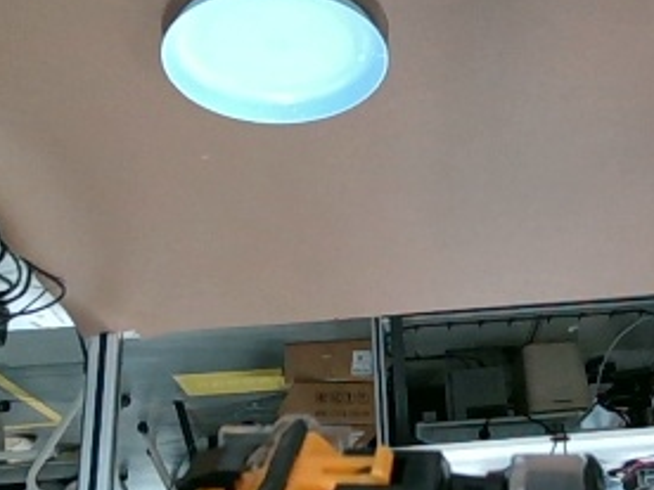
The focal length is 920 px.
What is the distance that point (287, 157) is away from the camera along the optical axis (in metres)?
0.948

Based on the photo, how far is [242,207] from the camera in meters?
1.044

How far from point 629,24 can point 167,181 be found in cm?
49.5

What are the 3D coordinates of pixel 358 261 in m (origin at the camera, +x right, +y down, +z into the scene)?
(0.044, 0.021, 1.194)

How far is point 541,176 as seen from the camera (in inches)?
39.41

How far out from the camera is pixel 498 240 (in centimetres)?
115.0

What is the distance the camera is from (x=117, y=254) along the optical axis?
1.143 meters

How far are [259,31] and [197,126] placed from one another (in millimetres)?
165

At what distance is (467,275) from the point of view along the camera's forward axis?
125.2cm

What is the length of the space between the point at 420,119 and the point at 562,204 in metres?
0.269

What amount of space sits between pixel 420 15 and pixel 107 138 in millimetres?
339

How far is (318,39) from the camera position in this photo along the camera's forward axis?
0.765 meters

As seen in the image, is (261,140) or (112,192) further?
(112,192)

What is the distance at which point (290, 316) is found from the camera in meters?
1.353

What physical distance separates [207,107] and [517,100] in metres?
0.289

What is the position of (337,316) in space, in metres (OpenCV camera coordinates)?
(0.019, 0.103, 1.362)

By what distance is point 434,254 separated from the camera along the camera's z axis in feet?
3.874

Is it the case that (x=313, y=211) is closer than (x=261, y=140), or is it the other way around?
(x=261, y=140)

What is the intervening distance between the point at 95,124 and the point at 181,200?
163 millimetres

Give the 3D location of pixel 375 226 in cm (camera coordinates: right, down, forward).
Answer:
(6.0, -2.3, 110.0)
